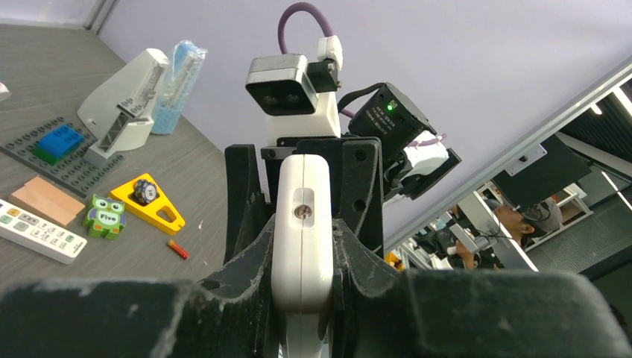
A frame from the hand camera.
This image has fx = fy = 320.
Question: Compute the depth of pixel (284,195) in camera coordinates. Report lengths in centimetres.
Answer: 9.7 cm.

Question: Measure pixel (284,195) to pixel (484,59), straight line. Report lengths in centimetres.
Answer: 84.6 cm.

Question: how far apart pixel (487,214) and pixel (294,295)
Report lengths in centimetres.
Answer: 104.4 cm.

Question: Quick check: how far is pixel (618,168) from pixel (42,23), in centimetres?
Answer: 563.8 cm.

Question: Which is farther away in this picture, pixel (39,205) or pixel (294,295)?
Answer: Pixel (39,205).

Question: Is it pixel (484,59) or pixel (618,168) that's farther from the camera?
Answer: Pixel (618,168).

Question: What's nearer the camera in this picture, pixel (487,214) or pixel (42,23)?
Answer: Pixel (42,23).

